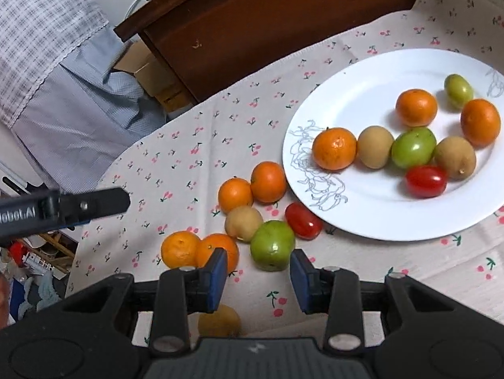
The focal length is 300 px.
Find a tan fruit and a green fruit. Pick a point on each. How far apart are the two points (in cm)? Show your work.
Tan fruit: at (243, 220), depth ≈ 21.1 cm
Green fruit: at (274, 240), depth ≈ 18.4 cm
Difference across the image ≈ 2.3 cm
Depth difference = 21.1 − 18.4 = 2.7 cm
Straight-line distance = √(difference across the image² + depth difference²) = √(2.3² + 2.7²) = 3.5 cm
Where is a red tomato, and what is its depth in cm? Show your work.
Pixel: (303, 222)
Edge pixels: (286, 208), (318, 235)
Span in pixels = √((318 − 286)² + (235 − 208)²) = 42 px
Actual span ≈ 2.9 cm
Depth = focal length × actual span / span in pixels = 300 × 2.9 / 42 = 20.7 cm
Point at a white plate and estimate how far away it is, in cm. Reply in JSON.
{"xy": [359, 200], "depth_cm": 18.6}
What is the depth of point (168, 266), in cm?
22.3
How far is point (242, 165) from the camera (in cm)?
28.2
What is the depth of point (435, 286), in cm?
13.4
